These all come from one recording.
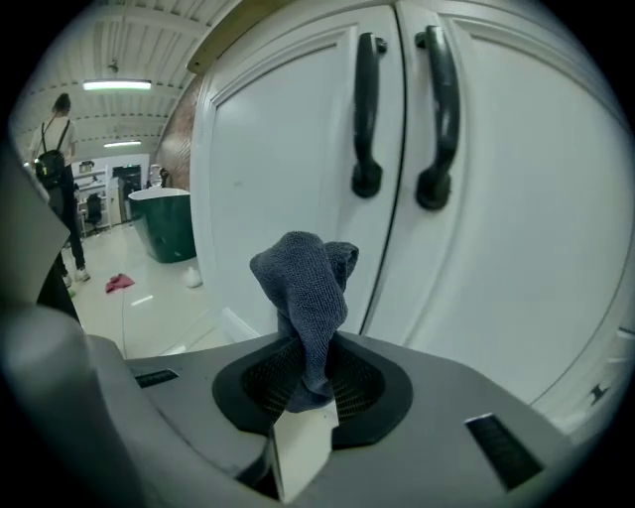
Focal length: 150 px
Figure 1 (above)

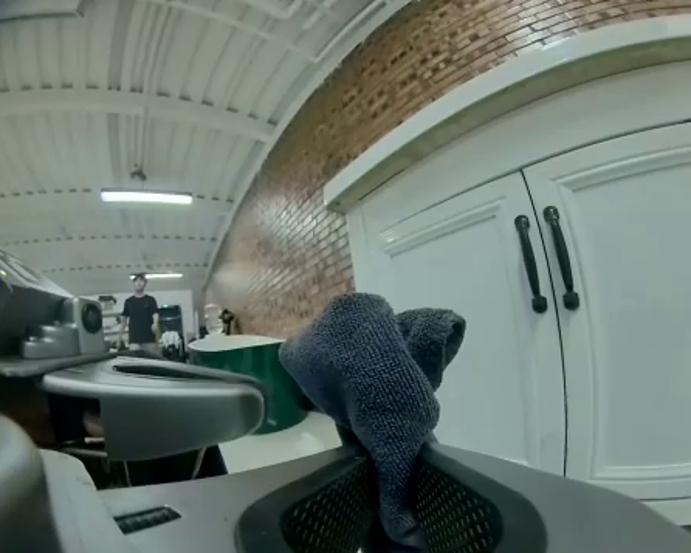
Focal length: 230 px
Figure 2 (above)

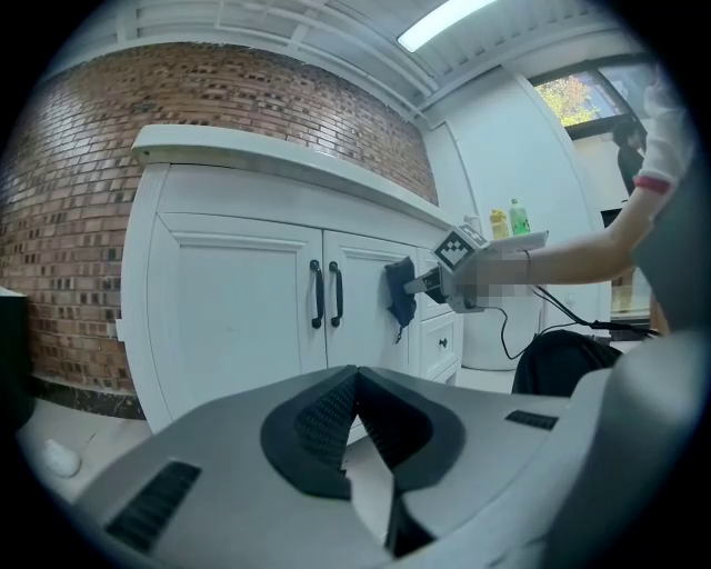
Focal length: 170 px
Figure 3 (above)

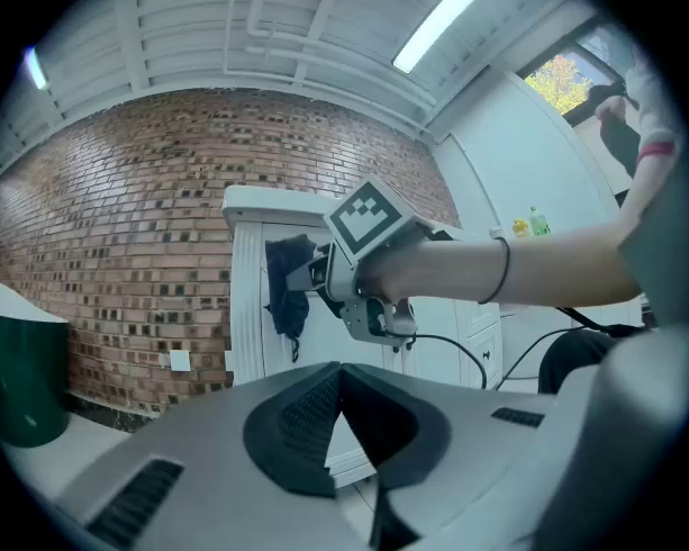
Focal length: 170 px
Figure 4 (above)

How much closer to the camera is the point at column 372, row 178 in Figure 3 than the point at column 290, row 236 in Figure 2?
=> 161.3 centimeters
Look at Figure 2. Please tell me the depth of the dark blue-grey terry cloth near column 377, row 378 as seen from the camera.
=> 6.8 centimeters
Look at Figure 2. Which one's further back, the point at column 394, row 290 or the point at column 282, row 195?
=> the point at column 282, row 195
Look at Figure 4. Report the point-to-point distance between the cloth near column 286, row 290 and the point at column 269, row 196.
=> 19.9 centimeters
